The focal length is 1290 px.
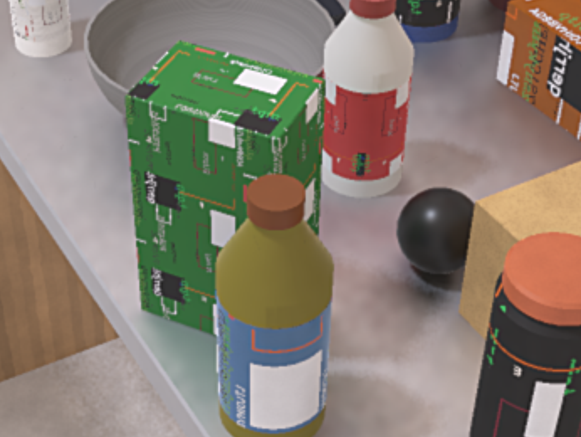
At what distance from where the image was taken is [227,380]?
72.4cm

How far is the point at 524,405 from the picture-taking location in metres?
0.681

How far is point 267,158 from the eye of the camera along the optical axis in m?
0.705

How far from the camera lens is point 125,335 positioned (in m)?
0.836

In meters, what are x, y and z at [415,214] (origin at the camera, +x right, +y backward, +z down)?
(0.080, -0.833, -0.003)

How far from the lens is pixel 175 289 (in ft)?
2.634

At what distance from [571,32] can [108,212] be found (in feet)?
1.190

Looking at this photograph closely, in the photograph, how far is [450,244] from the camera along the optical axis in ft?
2.710

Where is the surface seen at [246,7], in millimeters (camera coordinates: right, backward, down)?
(-35, -1034, -167)

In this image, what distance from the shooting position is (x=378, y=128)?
885mm

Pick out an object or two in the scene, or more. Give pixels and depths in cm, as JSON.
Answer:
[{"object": "box", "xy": [210, 163], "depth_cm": 72.5}, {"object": "jar", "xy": [543, 357], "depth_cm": 65.5}]

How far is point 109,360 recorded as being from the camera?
191.9cm
